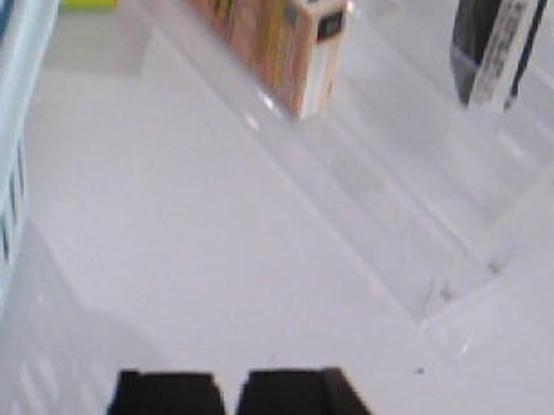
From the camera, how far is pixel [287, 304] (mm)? 447
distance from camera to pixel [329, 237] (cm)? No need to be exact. 47
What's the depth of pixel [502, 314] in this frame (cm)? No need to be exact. 46
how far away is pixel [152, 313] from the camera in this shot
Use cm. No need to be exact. 44
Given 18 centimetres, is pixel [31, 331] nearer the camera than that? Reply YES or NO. NO
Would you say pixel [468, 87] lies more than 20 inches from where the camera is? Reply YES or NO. NO
